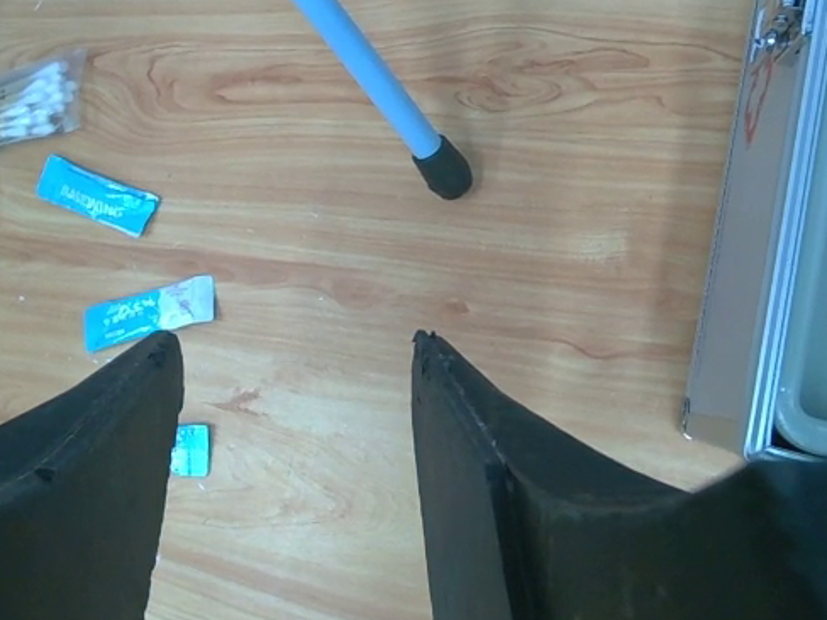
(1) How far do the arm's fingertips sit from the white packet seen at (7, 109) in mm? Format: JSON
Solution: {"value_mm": 324}
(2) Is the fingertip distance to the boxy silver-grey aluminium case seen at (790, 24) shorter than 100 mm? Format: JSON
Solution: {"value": false}
